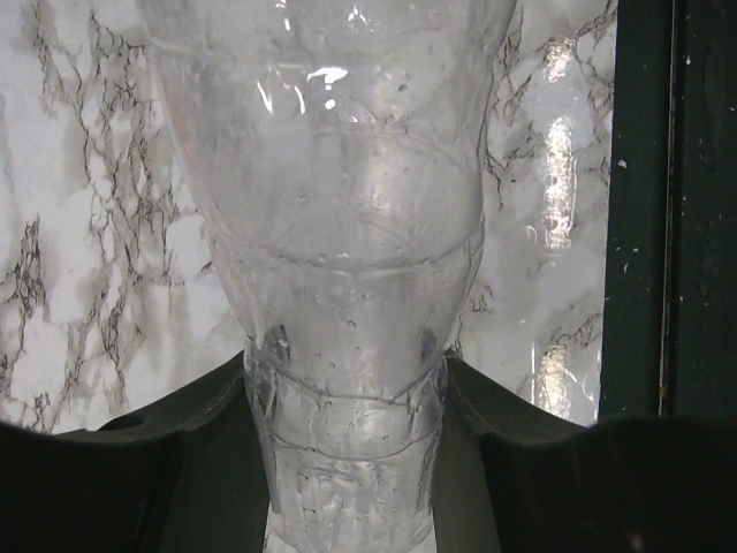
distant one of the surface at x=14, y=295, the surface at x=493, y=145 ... The surface at x=14, y=295.
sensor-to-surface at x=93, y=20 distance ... 32cm.
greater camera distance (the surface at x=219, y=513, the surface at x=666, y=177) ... The surface at x=666, y=177.
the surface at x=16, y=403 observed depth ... 30cm.
